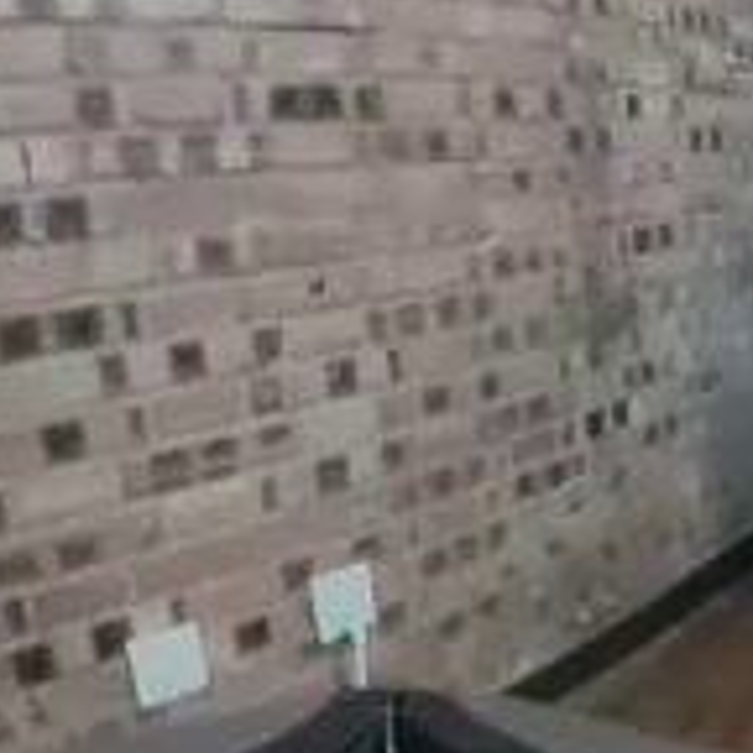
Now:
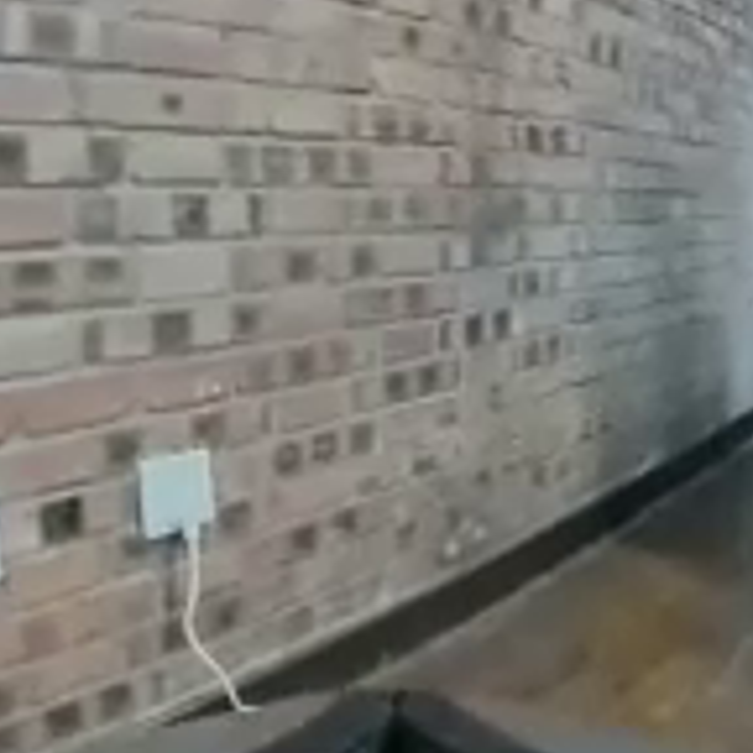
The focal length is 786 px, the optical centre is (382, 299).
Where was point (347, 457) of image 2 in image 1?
[486, 552]
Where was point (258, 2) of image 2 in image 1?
[383, 183]
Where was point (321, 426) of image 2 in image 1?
[462, 530]
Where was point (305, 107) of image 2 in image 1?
[431, 264]
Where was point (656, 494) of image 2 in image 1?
out of view
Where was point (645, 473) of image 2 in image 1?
out of view
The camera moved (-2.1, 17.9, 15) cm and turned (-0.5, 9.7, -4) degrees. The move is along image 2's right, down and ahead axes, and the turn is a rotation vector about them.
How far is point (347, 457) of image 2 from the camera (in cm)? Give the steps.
In image 1: (486, 552)
Lens distortion: too large to triangulate
Depth ≈ 106.3 cm
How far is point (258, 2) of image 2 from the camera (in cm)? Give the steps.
In image 1: (383, 183)
Lens distortion: too large to triangulate
Depth ≈ 89.4 cm
